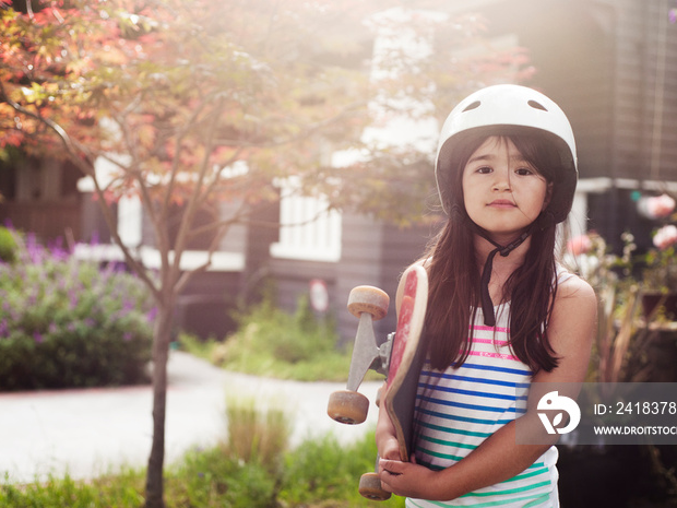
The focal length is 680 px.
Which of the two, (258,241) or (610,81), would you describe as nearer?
(610,81)

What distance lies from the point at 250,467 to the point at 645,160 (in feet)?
21.2

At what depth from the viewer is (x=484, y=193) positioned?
1.61 meters

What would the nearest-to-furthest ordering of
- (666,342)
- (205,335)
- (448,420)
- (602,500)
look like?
(448,420)
(602,500)
(666,342)
(205,335)

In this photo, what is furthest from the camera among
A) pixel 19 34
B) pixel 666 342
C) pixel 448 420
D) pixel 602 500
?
pixel 666 342

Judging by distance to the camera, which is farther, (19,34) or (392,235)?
(392,235)

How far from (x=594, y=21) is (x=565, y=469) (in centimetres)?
613

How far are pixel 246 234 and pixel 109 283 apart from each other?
278 centimetres

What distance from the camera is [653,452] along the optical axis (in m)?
3.62

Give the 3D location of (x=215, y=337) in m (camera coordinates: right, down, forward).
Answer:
(-1.72, 1.16, 9.54)

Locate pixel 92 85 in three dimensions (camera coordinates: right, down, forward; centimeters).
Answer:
(-95, -65, 264)

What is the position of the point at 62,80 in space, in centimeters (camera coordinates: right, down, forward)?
(-111, -70, 274)

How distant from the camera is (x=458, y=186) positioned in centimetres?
177

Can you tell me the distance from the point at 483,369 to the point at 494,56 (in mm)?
2544

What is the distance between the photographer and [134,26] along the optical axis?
2526mm

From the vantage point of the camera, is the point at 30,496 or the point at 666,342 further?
the point at 666,342

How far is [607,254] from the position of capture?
7762 millimetres

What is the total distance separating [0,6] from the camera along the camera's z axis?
2.53 meters

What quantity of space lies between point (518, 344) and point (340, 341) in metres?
6.60

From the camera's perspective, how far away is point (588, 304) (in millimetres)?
1574

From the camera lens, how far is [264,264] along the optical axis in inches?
377

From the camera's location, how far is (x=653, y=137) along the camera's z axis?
809 cm

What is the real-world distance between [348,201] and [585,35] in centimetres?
571
